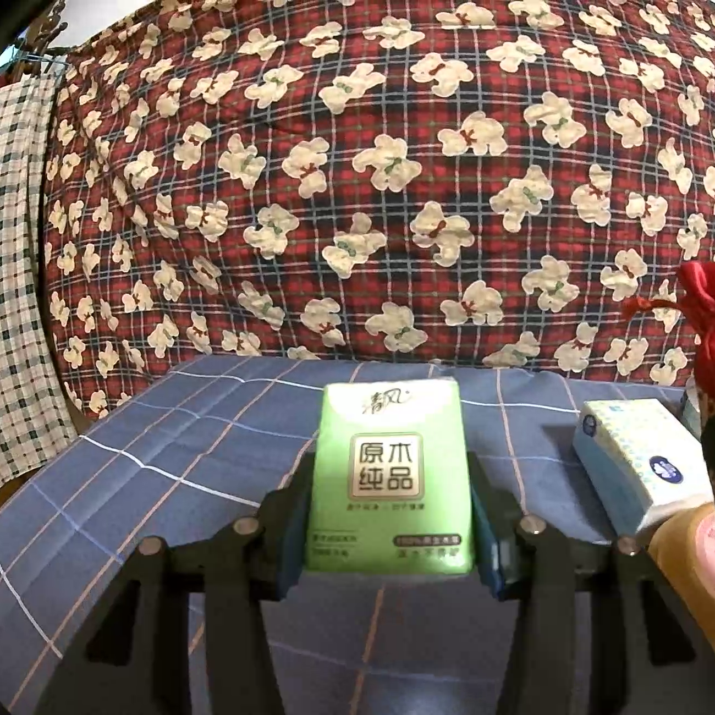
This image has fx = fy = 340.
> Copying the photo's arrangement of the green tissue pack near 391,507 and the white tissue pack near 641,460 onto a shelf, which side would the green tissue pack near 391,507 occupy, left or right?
left
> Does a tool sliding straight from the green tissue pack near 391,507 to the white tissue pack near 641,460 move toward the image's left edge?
no
